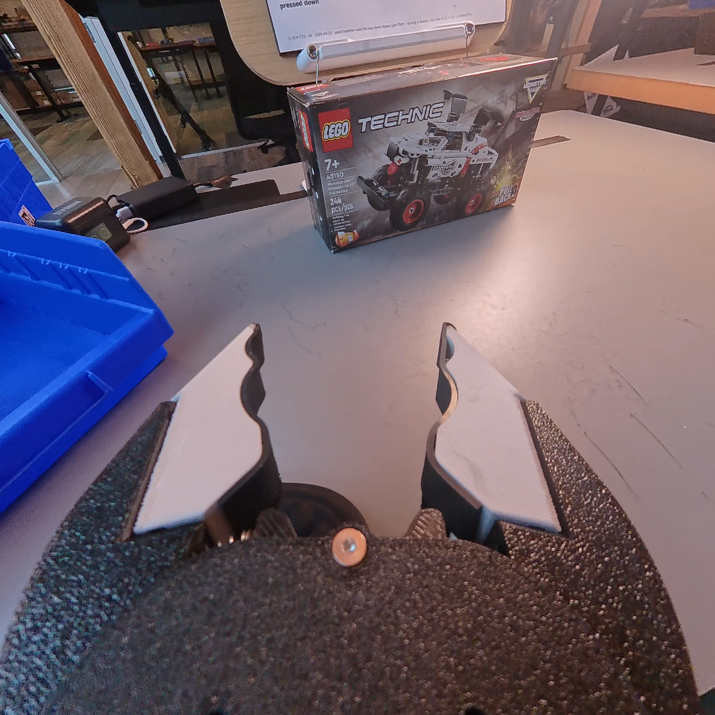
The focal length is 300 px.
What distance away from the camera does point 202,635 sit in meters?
0.04

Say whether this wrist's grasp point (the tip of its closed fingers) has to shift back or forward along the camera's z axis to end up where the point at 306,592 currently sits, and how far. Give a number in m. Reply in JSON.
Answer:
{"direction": "back", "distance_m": 0.106}

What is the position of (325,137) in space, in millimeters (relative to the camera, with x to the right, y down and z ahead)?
(-29, -203, 278)

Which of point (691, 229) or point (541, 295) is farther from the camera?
point (691, 229)

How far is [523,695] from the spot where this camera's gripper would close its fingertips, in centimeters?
13.0

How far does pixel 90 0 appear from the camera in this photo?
3.624ft

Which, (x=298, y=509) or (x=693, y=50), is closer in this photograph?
(x=298, y=509)

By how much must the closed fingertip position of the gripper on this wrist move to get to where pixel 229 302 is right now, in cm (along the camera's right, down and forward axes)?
(-13.6, -4.4, 16.5)

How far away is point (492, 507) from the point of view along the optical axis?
62 millimetres

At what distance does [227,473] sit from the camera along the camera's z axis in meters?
0.07

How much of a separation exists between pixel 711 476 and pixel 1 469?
40.4 cm

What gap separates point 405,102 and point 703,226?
1.177 ft

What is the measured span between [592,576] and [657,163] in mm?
665

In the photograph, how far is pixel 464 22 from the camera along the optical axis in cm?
35.4

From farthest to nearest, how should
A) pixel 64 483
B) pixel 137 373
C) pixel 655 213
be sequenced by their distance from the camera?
pixel 655 213 > pixel 137 373 > pixel 64 483

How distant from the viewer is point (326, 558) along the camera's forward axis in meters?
0.05

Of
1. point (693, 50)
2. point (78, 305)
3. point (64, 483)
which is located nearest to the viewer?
point (64, 483)

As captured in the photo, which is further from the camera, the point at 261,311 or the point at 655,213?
the point at 655,213

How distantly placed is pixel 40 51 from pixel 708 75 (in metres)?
7.26

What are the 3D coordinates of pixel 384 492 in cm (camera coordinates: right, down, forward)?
(1.6, 8.1, 18.0)

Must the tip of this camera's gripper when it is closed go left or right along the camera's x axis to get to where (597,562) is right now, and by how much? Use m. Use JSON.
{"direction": "right", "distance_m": 0.043}

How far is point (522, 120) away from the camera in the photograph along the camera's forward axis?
1.080 feet

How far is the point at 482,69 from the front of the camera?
0.29 m

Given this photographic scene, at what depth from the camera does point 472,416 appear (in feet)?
0.28

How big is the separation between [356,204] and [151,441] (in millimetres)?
319

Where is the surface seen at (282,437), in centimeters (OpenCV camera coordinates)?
(-5.3, 5.6, 21.0)

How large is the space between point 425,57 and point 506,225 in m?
0.22
